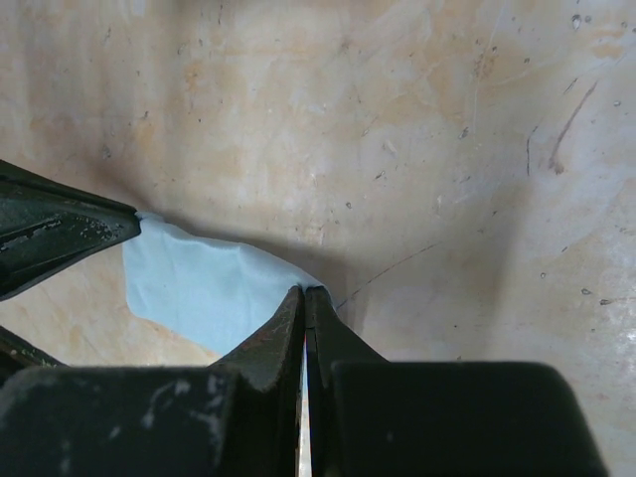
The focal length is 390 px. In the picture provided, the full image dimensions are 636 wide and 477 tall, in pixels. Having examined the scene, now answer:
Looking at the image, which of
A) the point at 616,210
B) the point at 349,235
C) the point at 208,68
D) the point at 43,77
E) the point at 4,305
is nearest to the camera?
the point at 616,210

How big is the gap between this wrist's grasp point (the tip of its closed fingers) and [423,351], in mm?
50

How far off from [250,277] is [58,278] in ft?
0.642

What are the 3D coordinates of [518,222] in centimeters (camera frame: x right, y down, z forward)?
(6.6, -0.6, 12.8)

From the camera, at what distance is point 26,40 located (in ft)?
0.848

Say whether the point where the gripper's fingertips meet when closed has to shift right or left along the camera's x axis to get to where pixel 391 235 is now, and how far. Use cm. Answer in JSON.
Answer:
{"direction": "right", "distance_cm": 3.2}

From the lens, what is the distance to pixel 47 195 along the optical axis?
0.599 ft

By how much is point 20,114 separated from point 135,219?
0.158 meters

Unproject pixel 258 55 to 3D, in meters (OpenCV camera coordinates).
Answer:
(-0.026, -0.081, 0.169)

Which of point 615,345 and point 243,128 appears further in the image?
point 243,128

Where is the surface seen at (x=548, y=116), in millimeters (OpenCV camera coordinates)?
(71, -39, 120)

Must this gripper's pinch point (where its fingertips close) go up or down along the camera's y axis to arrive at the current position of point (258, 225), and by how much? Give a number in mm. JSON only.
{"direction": "up", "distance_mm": 28}

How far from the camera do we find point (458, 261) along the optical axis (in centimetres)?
14.0

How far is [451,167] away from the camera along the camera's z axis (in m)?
0.136

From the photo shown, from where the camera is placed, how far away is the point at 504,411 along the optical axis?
0.105 feet

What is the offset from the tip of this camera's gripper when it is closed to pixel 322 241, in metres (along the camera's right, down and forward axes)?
(0.006, -0.020, 0.018)

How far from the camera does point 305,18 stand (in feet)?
0.509

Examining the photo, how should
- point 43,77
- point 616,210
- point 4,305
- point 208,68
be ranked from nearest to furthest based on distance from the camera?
point 616,210, point 208,68, point 43,77, point 4,305

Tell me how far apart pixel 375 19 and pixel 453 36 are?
0.099 ft

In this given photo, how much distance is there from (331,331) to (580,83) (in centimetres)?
10.3

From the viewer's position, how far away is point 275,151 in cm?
17.2

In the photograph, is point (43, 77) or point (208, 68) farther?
point (43, 77)

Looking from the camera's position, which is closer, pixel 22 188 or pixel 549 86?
pixel 549 86

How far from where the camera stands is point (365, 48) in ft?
0.476

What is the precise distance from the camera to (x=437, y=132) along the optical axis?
0.137m

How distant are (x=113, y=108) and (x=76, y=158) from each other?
52 mm
